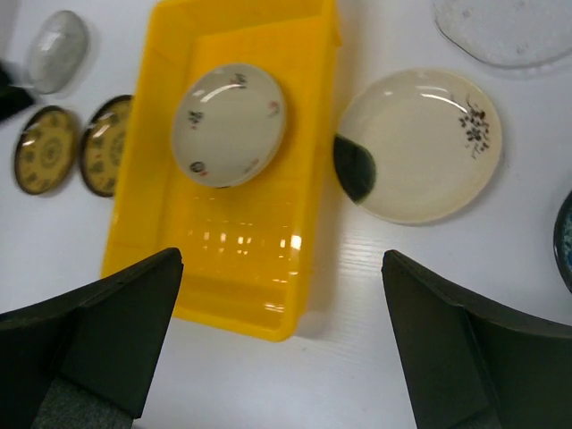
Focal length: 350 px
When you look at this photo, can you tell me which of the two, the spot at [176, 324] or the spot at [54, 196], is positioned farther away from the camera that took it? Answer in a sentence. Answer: It would be the spot at [54, 196].
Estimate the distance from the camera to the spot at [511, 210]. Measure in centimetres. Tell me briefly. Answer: Depth: 29.9cm.
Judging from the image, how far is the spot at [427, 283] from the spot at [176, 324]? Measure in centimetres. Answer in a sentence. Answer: The distance is about 38.2cm.
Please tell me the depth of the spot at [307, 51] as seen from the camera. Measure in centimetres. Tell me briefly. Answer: About 40.5cm from the camera.
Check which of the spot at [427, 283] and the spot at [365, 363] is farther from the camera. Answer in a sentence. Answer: The spot at [365, 363] is further away.
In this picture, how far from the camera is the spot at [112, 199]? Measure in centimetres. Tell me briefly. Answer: Around 49.8cm.
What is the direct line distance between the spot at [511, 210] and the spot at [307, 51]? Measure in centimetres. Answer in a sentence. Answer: The distance is about 27.4cm.
